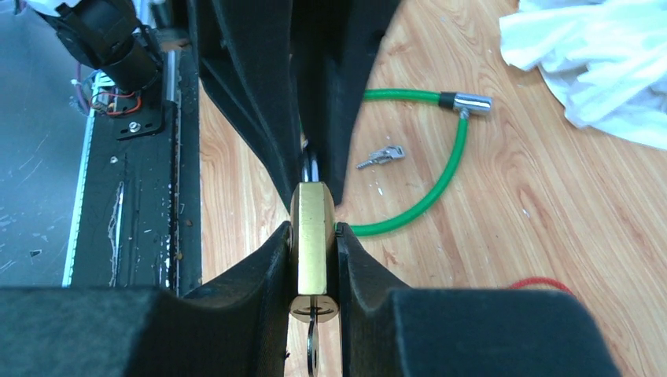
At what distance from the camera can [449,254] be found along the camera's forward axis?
34.3 centimetres

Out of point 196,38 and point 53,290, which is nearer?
point 53,290

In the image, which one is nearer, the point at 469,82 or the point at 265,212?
the point at 265,212

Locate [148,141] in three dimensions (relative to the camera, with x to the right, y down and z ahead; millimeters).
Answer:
(-245, -60, 453)

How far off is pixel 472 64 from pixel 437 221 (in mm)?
218

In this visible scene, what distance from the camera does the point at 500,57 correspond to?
1.414ft

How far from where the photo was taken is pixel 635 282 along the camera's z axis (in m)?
0.310

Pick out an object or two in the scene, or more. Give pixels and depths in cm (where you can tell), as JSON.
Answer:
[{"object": "green cable", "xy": [446, 177]}, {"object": "spare keys", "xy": [381, 155], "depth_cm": 39.2}, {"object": "key", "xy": [312, 349]}, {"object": "padlock", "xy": [312, 259]}]

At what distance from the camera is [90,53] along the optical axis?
0.395m

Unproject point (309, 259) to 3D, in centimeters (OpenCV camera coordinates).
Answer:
(-0.7, 2.3, 10.6)

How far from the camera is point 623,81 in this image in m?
0.322

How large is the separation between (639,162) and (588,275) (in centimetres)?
14.1

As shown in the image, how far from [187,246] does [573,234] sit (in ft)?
1.375

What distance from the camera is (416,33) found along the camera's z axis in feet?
1.529

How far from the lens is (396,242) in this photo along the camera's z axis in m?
0.355

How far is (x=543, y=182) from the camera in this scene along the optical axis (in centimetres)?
35.9

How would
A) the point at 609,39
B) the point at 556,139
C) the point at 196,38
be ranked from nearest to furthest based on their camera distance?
the point at 196,38 < the point at 609,39 < the point at 556,139

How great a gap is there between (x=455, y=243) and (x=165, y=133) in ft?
1.283
